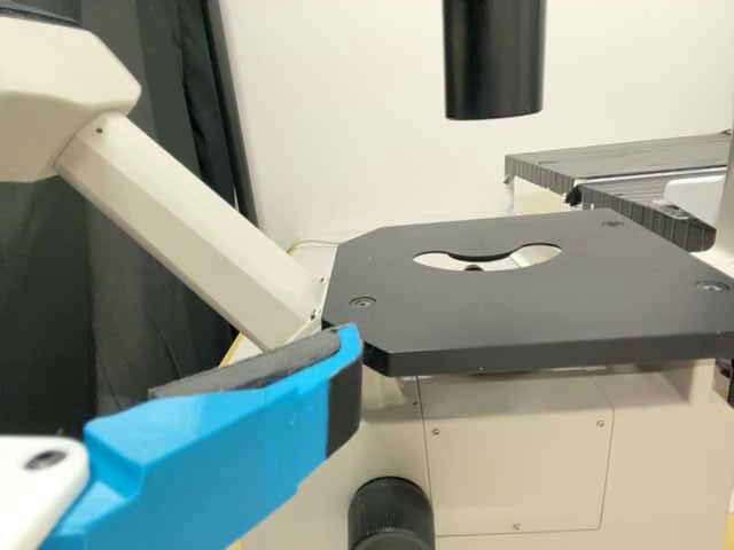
Prompt: Camera distance of the spot at (247, 37)?
Response: around 100.4 centimetres

Prompt: Can you tell how far the spot at (421, 210) is from the camera?
Response: around 109.6 centimetres

Prompt: Report the point-to-point distance between the spot at (479, 186) and the spot at (369, 147).
Response: around 24.2 centimetres

Prompt: What's the depth of the spot at (369, 147) in this frame?
Response: around 105.7 centimetres

Prompt: what depth is the spot at (257, 144) at
Response: around 107.4 centimetres

Prompt: What's the z-distance of the spot at (479, 186) from the camera?
Response: around 107.2 centimetres

Prompt: Give the depth of the spot at (485, 196) relative to the camera.
Response: around 108.0 centimetres

Prompt: Please tell me the depth of the spot at (244, 73) as seen from the camera.
Response: around 102.9 centimetres

